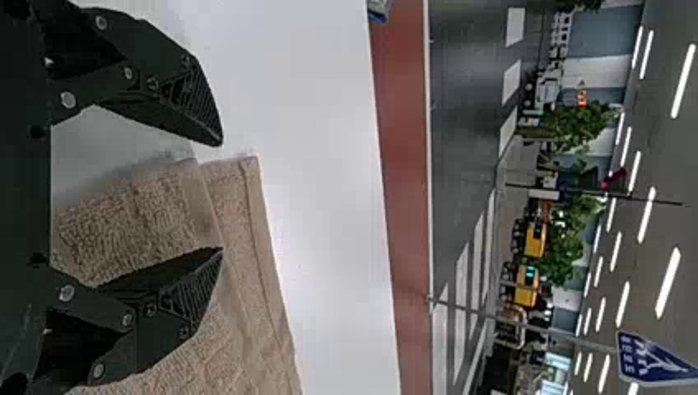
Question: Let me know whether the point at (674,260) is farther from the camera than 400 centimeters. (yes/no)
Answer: Yes

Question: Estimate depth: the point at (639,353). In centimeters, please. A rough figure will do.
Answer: Looks like 262 centimeters.

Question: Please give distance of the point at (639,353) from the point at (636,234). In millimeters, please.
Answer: Around 5829 millimeters, point to point.

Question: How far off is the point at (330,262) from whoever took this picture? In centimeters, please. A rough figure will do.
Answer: About 33 centimeters.

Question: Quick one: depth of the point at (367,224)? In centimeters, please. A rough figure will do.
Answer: 39 centimeters, roughly.

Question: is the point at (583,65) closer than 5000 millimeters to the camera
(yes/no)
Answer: No

